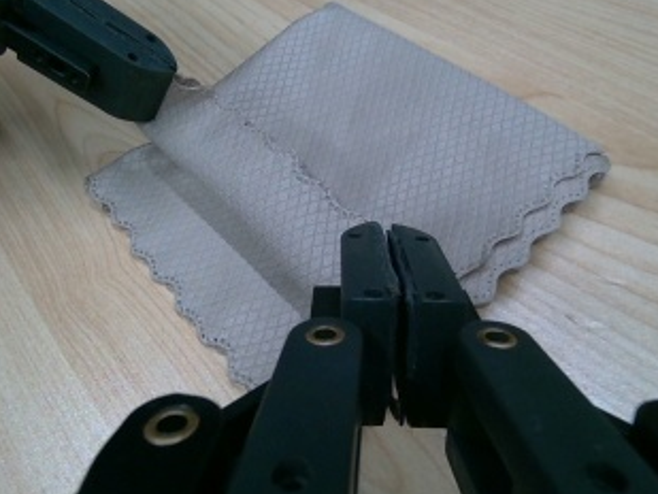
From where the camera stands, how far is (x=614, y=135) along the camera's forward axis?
0.149 meters

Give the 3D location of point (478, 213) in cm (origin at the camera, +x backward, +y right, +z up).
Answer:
(-12.1, 3.9, 0.9)

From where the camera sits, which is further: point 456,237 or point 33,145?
point 33,145

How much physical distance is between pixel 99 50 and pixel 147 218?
0.052 meters

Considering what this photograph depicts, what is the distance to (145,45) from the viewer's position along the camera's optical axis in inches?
5.58

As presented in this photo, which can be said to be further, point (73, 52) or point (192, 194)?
point (192, 194)

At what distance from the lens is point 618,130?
0.150 metres

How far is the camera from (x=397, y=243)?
3.65 inches

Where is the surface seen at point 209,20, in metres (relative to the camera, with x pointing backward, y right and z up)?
(-0.221, -0.056, 0.107)

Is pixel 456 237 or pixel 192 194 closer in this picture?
pixel 456 237

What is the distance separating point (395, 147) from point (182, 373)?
91mm

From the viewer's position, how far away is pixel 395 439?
0.355ft

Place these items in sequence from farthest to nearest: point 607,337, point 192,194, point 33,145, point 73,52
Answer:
point 33,145
point 192,194
point 73,52
point 607,337

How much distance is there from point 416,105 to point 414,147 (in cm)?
2.2

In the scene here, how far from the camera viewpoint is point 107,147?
181 mm

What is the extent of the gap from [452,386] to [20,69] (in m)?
0.243

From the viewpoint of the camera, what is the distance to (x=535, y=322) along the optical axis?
0.119m

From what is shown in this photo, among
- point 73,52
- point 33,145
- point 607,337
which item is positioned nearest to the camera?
point 607,337

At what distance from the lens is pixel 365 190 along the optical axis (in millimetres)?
138

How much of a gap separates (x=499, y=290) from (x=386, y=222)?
0.114ft

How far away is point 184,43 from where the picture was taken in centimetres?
21.3

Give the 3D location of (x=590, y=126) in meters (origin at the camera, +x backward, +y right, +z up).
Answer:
(-0.152, 0.088, 0.041)

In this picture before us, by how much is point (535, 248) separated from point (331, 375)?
8.2 centimetres
